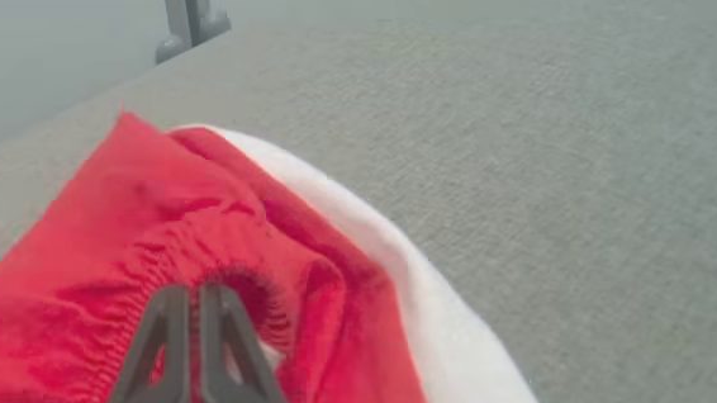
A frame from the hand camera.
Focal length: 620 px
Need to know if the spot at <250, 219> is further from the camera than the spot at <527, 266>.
no

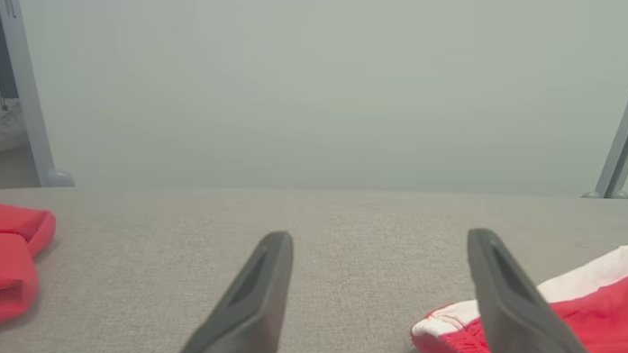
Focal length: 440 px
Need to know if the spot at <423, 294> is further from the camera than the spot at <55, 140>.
no

